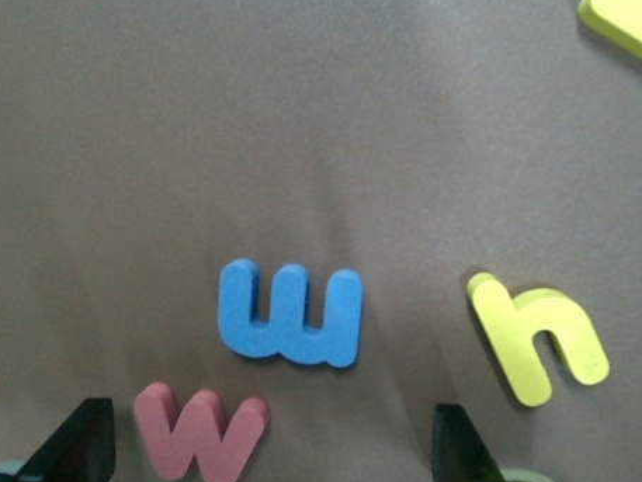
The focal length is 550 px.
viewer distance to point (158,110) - 0.14 m
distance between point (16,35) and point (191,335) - 0.09 m
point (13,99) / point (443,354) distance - 0.13 m
